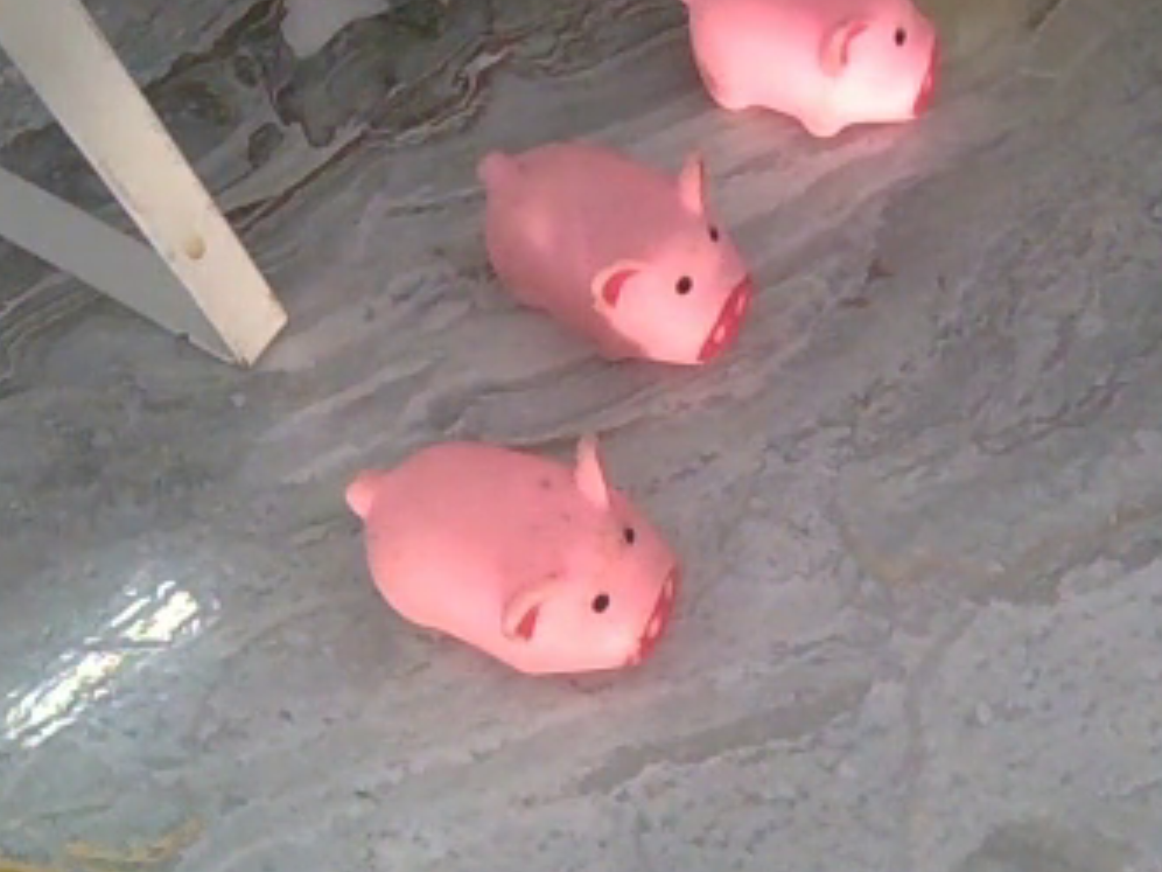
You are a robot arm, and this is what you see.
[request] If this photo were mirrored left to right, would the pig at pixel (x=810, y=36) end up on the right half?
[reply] no
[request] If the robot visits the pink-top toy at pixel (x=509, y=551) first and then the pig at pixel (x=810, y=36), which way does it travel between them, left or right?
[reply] right
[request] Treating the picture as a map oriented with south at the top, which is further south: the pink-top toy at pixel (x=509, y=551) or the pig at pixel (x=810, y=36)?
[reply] the pig
